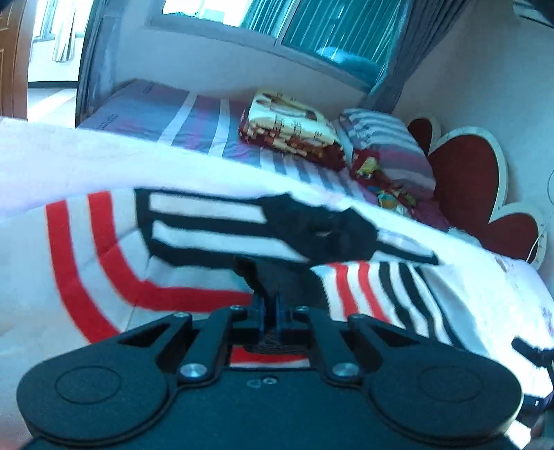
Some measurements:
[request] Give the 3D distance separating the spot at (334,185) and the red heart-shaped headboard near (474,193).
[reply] About 35.0 in.
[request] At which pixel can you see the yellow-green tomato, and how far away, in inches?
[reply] There isn't a yellow-green tomato in this view.
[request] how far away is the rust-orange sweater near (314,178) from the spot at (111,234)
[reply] No rust-orange sweater in view, so I can't say.
